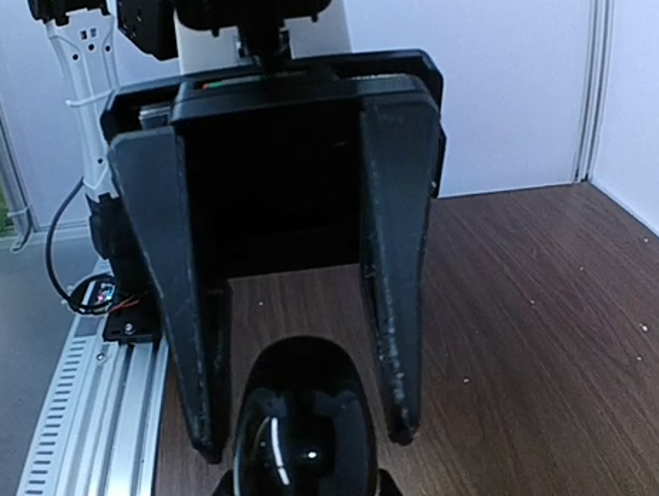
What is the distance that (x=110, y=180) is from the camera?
45.8cm

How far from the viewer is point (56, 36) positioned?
371mm

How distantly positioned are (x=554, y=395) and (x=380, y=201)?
1.294 feet

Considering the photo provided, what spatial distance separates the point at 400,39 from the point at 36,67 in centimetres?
54.7

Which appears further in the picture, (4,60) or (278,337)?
(4,60)

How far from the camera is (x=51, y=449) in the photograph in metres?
0.365

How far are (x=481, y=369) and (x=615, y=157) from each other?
54.1 cm

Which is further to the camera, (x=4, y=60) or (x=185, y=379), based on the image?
(x=4, y=60)

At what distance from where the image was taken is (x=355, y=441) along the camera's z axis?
0.078 metres

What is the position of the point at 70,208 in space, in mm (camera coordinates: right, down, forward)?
(-421, -63, 707)

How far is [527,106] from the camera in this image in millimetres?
756

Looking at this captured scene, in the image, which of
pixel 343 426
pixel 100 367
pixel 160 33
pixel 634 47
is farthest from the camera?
pixel 634 47

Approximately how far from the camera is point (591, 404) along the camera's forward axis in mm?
395

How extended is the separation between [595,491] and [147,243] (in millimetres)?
392

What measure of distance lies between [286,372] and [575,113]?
870mm

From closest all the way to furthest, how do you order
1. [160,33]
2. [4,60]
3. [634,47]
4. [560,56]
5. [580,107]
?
[160,33] < [4,60] < [634,47] < [560,56] < [580,107]

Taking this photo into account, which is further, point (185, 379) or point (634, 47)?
point (634, 47)

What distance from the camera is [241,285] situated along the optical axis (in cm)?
57.8

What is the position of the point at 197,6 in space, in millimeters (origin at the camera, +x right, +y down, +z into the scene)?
(-27, -51, 90)

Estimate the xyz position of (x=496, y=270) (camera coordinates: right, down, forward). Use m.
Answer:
(0.209, 0.028, 0.583)

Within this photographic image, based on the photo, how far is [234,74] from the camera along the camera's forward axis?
13.1cm

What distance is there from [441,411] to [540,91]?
0.591 metres

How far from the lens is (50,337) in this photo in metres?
0.497
